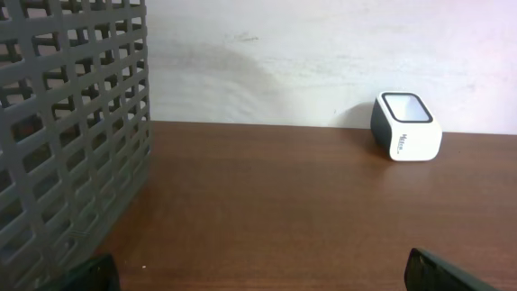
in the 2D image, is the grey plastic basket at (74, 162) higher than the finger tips yes
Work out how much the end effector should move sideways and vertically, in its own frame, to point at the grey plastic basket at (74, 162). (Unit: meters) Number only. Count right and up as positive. [-0.166, -0.040]
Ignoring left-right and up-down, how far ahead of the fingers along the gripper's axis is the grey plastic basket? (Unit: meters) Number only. 0.157
